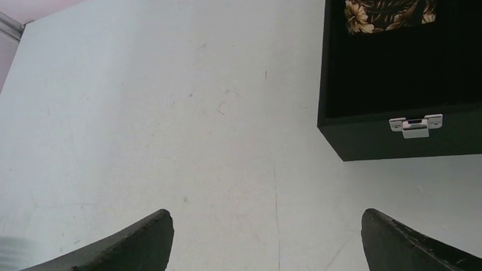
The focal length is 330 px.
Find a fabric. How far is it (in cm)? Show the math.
Pixel: (376, 14)
Opposite edges: (345, 14), (435, 14)
Size in the image = 435 - 345 = 90 px
Physical size ≈ 6.6 cm
Distance from the camera = focal length * physical size / size in the image = 330 * 6.6 / 90 = 24.2 cm
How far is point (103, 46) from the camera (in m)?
0.538
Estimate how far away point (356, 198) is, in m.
0.279
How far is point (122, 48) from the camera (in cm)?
51.0
